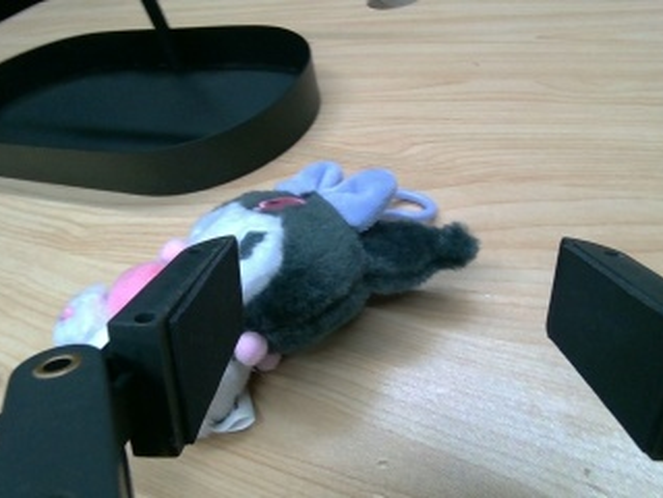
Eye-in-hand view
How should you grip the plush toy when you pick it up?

Close your jaws gently around its soft body, and avoid pulling on the bow or loop.

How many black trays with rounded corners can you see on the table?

Just one

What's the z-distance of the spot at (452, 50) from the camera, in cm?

Around 30.9cm

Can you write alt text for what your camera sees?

A dark and white plush toy with a purple bow lies on a wood-grain table between two black gripper jaws, near a black tray.

